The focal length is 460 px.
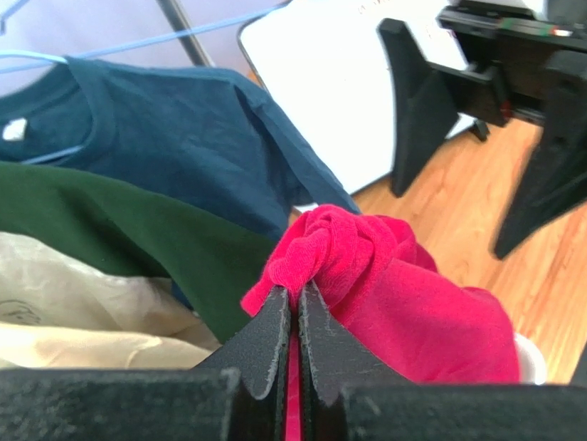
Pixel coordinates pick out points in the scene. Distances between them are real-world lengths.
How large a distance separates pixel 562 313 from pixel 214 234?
442mm

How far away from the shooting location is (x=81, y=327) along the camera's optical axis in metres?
0.45

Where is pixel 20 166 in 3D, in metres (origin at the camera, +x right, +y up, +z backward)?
(-0.185, 0.036, -0.313)

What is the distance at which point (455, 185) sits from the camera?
69.3cm

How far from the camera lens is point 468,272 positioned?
62.4 cm

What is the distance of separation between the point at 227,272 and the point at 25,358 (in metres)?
0.20

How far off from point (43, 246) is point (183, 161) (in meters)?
0.15

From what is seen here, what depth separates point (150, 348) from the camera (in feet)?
1.32

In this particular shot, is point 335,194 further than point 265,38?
No

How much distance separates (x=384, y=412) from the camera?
0.105 feet

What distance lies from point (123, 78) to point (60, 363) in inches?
8.79

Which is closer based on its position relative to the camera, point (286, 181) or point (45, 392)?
point (45, 392)

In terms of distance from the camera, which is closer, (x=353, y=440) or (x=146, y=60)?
(x=353, y=440)

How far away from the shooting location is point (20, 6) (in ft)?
1.86

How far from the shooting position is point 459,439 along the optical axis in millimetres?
31

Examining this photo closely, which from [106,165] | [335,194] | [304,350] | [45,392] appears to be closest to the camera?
[45,392]

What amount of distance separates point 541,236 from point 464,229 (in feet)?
0.33

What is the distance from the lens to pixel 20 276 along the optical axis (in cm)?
38.7

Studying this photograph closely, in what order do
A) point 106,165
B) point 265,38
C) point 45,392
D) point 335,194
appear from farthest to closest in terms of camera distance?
1. point 265,38
2. point 335,194
3. point 106,165
4. point 45,392

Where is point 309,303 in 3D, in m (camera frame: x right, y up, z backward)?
(0.004, -0.021, -0.118)

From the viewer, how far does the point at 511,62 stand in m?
0.25

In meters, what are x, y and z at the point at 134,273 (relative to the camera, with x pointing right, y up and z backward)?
(-0.145, -0.048, -0.422)

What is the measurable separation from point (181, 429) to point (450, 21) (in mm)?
283
